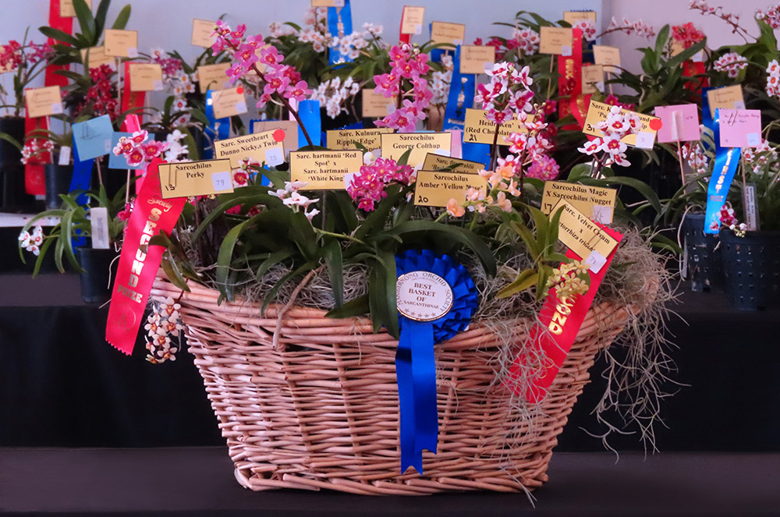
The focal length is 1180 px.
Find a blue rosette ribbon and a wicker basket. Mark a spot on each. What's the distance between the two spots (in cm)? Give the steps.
Blue rosette ribbon: at (423, 352), depth ≈ 135.3 cm
Wicker basket: at (354, 399), depth ≈ 139.8 cm
Offset in the image plane ≈ 10.0 cm
Depth offset = 139.8 - 135.3 = 4.5 cm
Straight-line distance = √(offset in the image plane² + depth offset²) = √(10.0² + 4.5²) = 11.0 cm
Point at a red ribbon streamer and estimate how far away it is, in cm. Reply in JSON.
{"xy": [140, 261], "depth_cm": 146.8}
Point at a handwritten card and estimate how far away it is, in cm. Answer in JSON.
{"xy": [629, 139], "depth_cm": 151.4}
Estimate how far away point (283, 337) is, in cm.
138.4
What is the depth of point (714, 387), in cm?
213.3
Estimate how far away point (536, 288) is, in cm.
141.2
